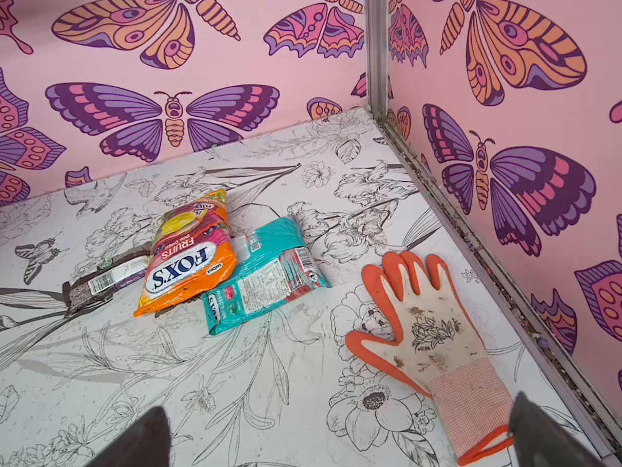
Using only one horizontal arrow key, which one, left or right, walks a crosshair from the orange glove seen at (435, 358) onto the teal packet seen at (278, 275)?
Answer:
Left
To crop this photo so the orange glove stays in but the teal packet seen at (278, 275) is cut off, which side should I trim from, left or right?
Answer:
Left
